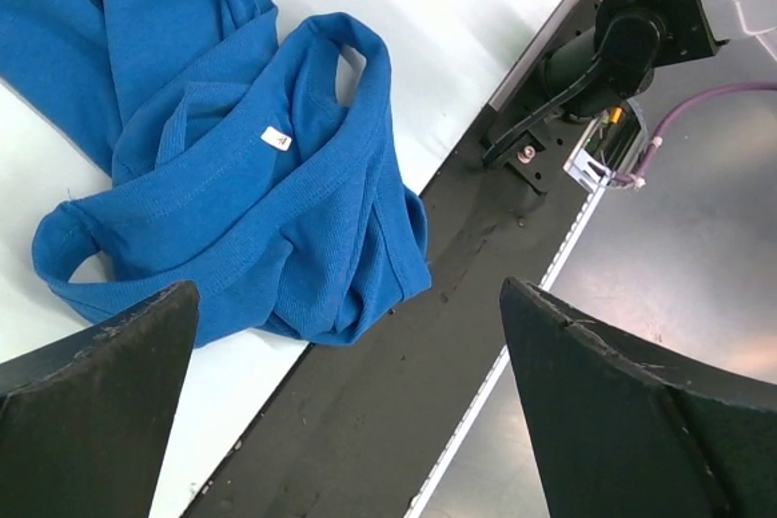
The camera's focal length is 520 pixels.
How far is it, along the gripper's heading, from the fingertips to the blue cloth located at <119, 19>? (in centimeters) 18.9 centimeters along the approach axis.
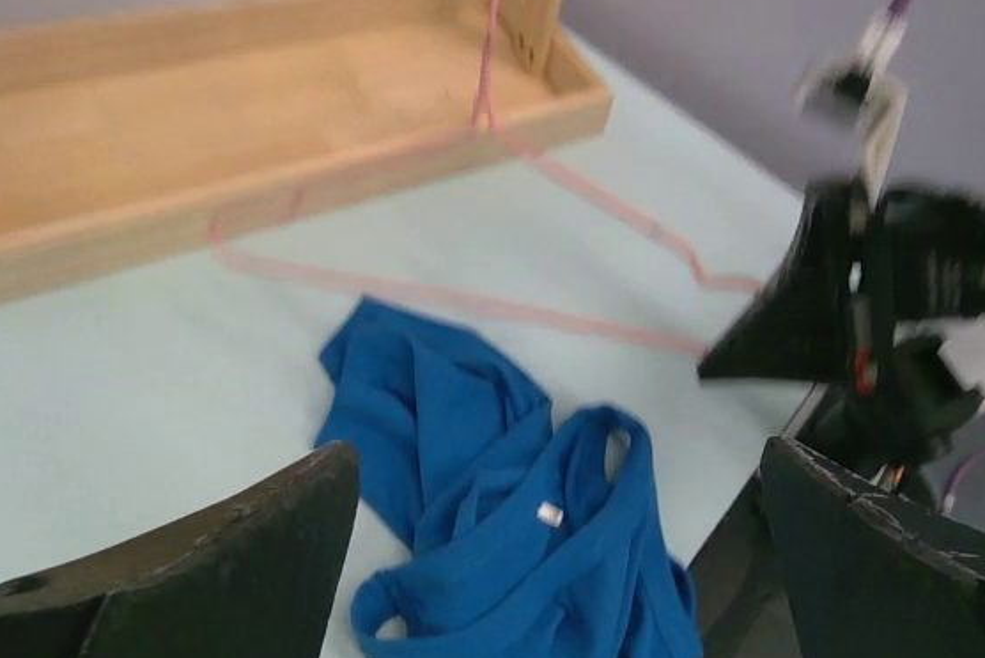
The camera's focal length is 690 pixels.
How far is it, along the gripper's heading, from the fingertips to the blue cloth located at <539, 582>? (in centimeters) 10.1 centimeters along the approach axis.
